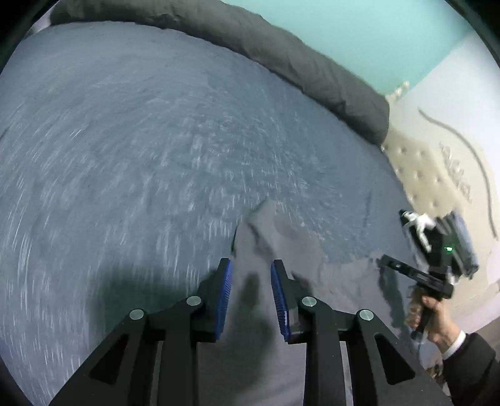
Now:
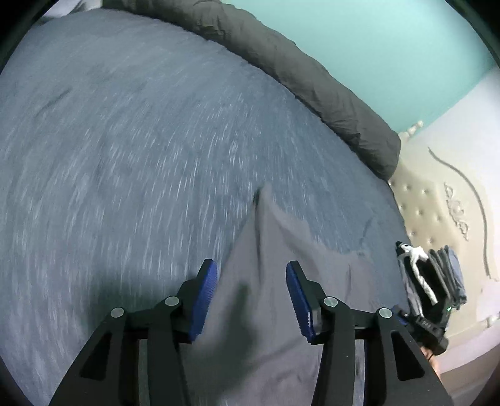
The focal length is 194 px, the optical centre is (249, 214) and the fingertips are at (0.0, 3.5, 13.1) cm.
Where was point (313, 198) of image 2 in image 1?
[305, 184]
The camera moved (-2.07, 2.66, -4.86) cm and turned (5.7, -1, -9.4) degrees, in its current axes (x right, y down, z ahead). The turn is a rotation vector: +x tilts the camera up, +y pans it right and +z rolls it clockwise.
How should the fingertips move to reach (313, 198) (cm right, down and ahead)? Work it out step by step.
Same point in image 1: (305, 184)
Lens distortion: small
Without the rotation = (305, 184) rotated by (-5.7, 1, 9.4) degrees = (311, 213)
Parallax in y = 213 - 198 = 15 px
Pixels from centre = 213 - 214 = -1 px
Depth = (focal length * move down - pixels from centre * move ahead) / parallax = (194 * 2.66 - (-1) * (-4.86)) / 15 = (516.04 - 4.86) / 15 = 511.18 / 15 = 34.1 cm
Right of the camera: about 11.6 cm
Down from the camera: about -2.9 cm
Offset = (right, down, depth) - fingertips = (11.6, -2.9, 34.1) - (0.0, 3.5, 13.1) = (11.6, -6.4, 21.0) cm
Between the fingers? no
